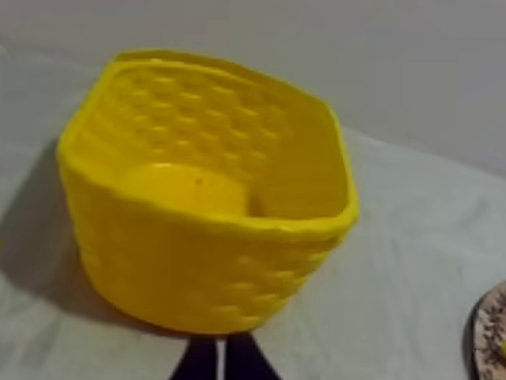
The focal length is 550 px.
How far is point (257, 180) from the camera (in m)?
0.52
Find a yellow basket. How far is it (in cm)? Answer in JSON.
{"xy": [209, 177], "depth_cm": 52.4}
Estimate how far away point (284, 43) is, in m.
0.64
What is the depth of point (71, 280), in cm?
39.0
